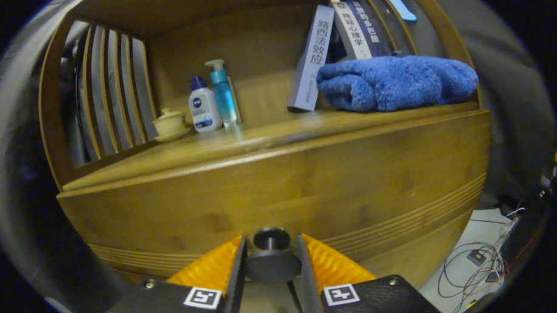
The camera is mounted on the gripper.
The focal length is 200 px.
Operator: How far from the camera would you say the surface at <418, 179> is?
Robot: Somewhere near 14.0 cm.
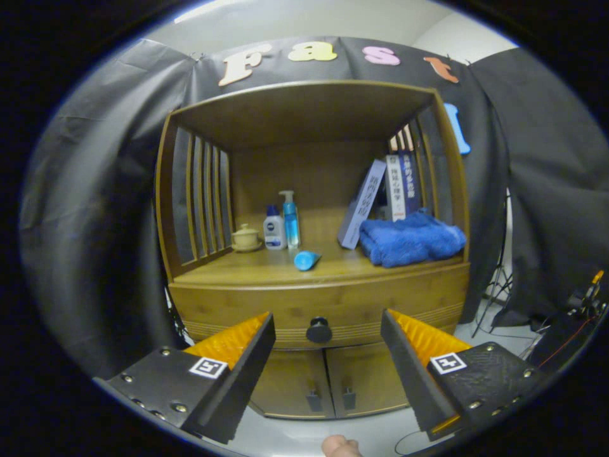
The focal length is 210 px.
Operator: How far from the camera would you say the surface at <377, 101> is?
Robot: Somewhere near 37.9 cm.
